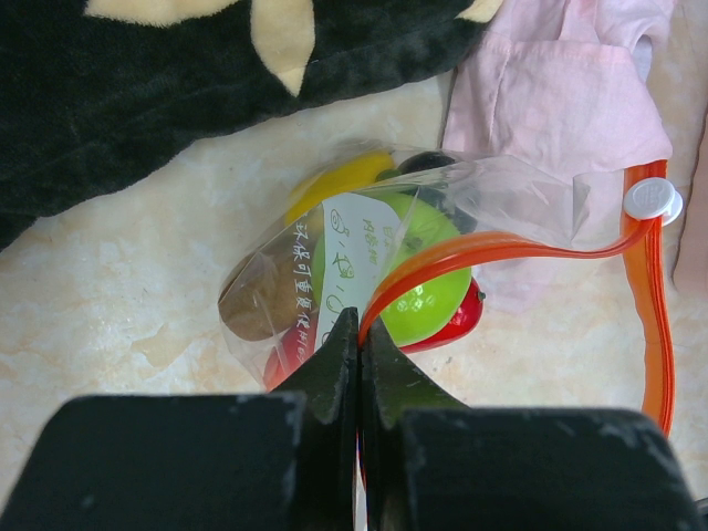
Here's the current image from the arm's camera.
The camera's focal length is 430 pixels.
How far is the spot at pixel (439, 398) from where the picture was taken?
roughly 8.0 centimetres
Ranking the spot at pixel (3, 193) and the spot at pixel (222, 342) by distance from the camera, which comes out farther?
the spot at pixel (222, 342)
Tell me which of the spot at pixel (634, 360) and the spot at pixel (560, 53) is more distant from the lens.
the spot at pixel (634, 360)
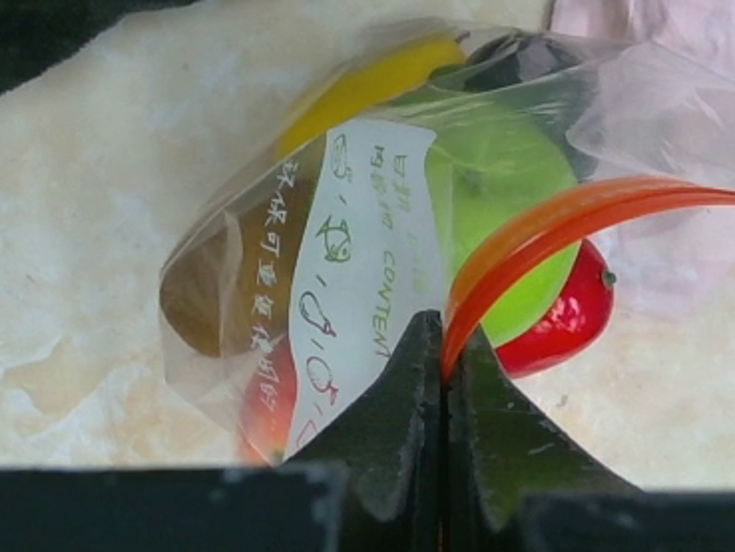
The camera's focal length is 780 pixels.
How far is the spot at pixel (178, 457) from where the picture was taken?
roughly 35.3 centimetres
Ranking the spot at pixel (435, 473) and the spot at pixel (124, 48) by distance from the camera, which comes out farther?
the spot at pixel (124, 48)
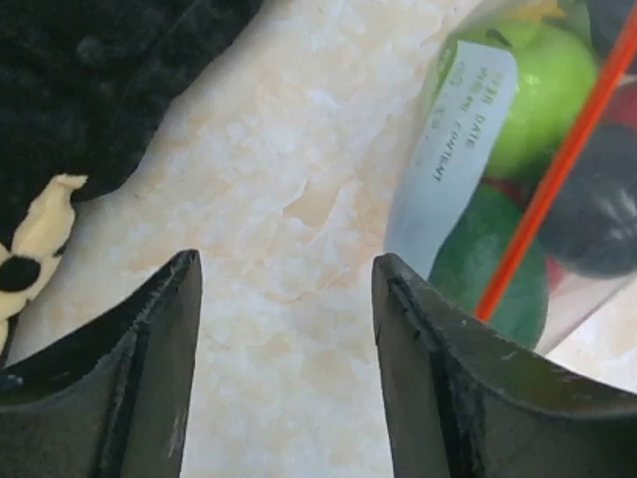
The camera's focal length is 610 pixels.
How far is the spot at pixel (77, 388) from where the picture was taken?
roughly 7.2 centimetres
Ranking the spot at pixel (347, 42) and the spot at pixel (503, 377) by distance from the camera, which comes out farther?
the spot at pixel (347, 42)
